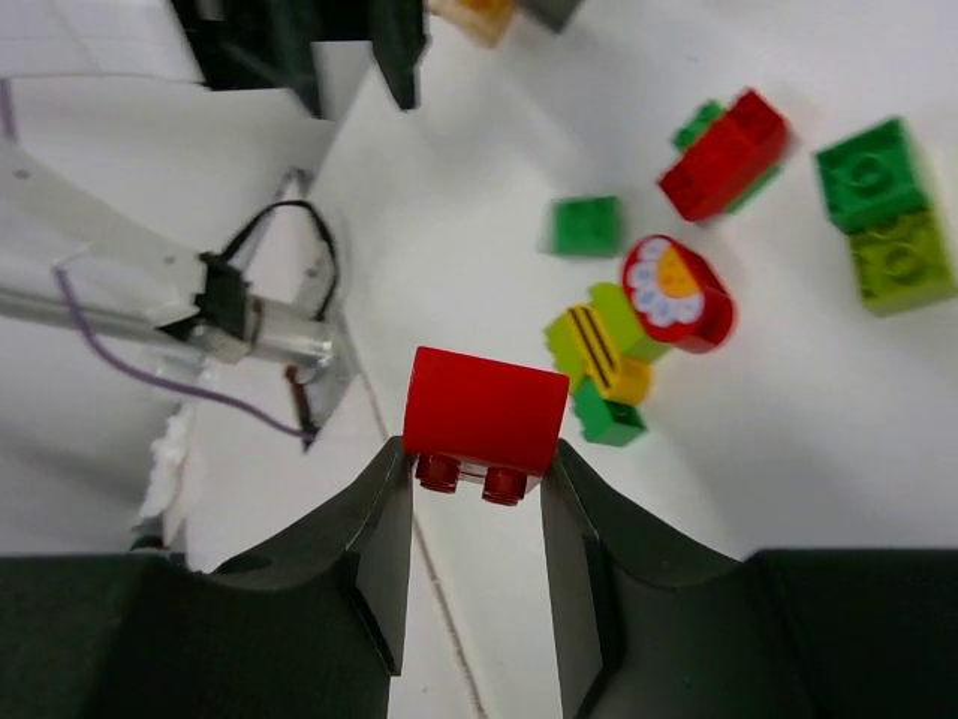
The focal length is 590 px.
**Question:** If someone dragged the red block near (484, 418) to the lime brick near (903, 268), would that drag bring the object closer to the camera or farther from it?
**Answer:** Farther

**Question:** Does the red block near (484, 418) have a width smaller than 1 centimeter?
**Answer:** No

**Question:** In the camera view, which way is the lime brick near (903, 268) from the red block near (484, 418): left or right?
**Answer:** Right

